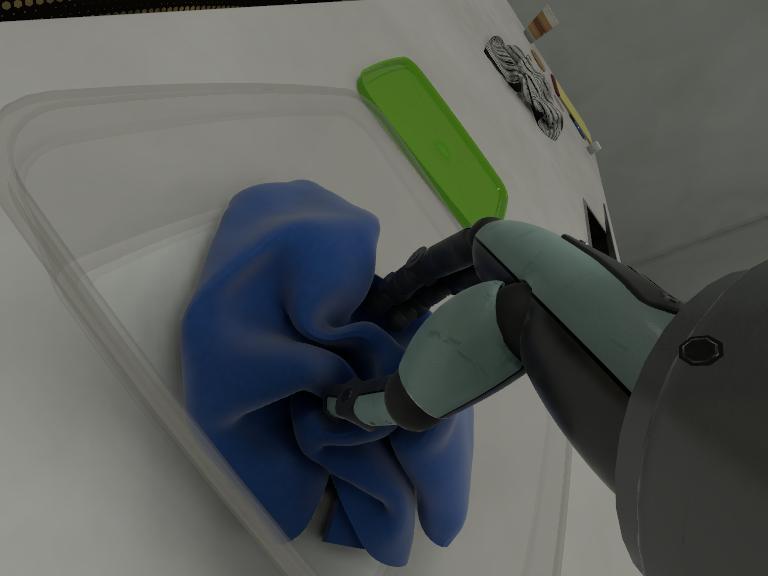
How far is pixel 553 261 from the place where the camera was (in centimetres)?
7.5

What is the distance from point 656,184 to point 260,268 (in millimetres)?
4153

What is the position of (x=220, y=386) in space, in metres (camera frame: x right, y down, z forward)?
(-0.054, 0.033, 0.110)

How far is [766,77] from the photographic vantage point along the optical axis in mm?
2509

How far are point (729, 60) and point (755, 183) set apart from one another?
1099 millimetres

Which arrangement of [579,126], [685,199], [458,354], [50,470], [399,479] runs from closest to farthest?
[458,354] < [50,470] < [399,479] < [579,126] < [685,199]

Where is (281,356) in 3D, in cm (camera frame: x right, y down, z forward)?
(-3.7, 2.5, 12.2)

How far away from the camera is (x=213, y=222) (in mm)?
170

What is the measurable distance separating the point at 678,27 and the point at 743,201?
1.65 metres

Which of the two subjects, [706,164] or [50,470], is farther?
[706,164]

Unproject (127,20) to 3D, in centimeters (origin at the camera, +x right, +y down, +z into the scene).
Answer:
(-14.0, -14.6, 18.2)

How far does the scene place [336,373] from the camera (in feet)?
0.46

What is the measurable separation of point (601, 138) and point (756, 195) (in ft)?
4.63

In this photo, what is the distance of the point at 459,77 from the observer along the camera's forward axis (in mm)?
551

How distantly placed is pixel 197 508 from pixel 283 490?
0.03 metres

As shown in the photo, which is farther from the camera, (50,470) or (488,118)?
(488,118)

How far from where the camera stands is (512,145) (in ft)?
2.00

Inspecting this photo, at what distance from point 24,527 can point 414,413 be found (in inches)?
4.63

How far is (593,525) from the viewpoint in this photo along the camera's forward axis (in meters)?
0.30

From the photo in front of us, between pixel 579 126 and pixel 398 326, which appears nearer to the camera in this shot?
pixel 398 326

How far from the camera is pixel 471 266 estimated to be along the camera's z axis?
0.14 meters

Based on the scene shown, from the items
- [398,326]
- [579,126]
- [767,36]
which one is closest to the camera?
[398,326]

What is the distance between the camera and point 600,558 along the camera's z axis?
287 millimetres
